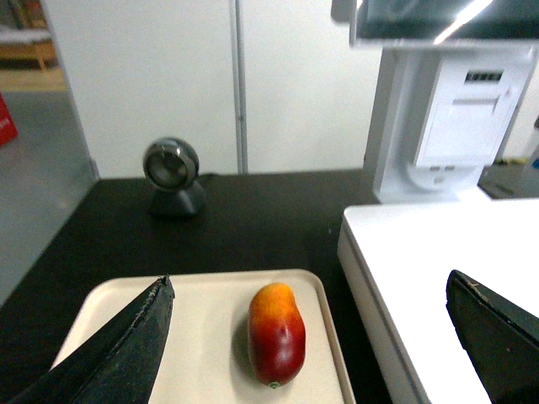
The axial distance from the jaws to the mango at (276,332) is 15 cm.
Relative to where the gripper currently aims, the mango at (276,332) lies 1 cm left and 20 cm down.
